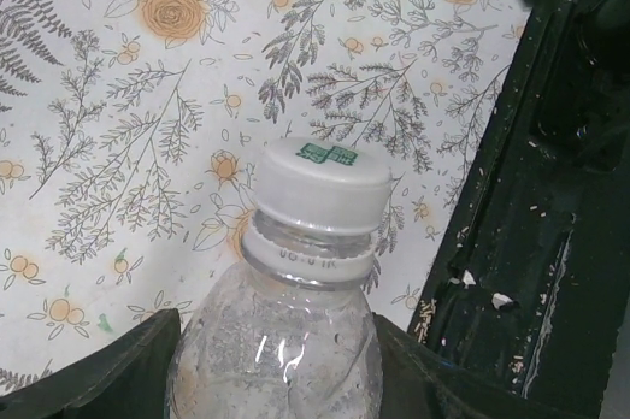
The gripper's maximum opening is 1.2cm. Is the white cap @ [317, 184] too wide to go between the fingers? True or false?
True
Which direction on screen, down or up, brings the bottle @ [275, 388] to the label?
Up
Which 3D move takes the bottle @ [275, 388] to the white cap @ [317, 184], stated as camera left/right, up/down and forward/back distances?
Right: 0.8cm, up: 4.4cm, back: 1.3cm
